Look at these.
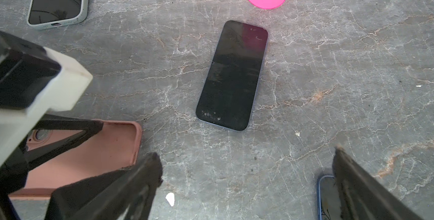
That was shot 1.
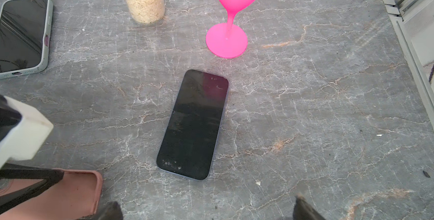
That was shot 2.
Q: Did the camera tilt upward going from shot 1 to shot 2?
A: yes
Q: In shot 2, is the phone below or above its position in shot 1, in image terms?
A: below
